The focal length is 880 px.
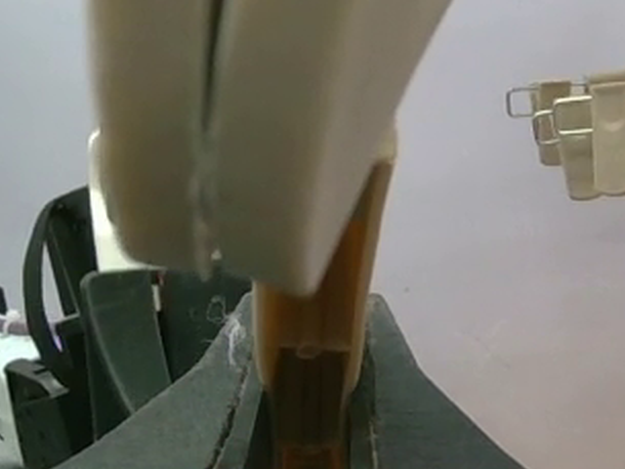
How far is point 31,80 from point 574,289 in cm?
50.8

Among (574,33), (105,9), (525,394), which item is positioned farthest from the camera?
(525,394)

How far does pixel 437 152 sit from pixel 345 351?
2.151 feet

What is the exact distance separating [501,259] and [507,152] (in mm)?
93

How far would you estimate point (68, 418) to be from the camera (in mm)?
408

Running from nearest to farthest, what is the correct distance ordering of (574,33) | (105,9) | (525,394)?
(105,9) → (574,33) → (525,394)

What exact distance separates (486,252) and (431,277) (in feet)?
0.174

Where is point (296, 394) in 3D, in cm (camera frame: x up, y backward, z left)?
(-1.9, -10.6, 0.2)

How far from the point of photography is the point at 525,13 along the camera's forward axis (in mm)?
705

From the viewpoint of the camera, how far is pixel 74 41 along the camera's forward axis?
30.14 inches

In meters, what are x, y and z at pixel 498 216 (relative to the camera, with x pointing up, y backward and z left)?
(0.016, -0.750, -0.161)

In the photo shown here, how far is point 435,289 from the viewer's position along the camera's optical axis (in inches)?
30.51

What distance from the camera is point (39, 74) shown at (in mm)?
778

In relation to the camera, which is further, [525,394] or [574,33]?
[525,394]

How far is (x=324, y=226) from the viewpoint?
79mm

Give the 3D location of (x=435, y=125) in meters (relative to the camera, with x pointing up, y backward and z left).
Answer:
(0.092, -0.740, -0.105)

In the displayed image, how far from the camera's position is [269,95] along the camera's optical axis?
7.1 centimetres

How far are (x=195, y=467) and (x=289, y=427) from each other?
0.029 metres

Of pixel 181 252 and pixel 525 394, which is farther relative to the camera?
pixel 525 394

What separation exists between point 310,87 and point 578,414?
770 millimetres

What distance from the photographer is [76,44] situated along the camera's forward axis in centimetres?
76.6

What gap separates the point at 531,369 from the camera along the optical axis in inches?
30.63
